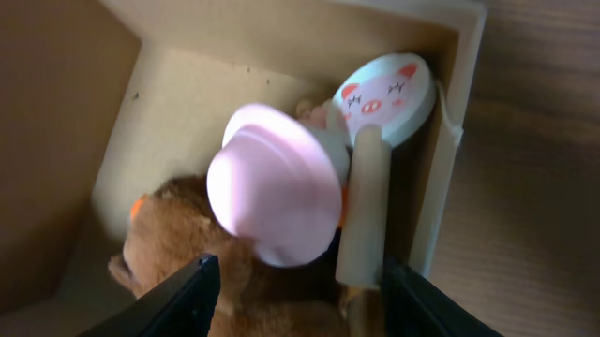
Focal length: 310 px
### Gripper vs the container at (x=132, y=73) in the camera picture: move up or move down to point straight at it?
up

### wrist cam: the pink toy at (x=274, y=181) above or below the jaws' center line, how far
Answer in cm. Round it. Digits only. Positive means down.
-2

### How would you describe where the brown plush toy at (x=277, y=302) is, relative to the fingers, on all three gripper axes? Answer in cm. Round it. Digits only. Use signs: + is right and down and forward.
-1, 2, 1

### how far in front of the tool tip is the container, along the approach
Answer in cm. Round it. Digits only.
14

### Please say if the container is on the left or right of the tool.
left

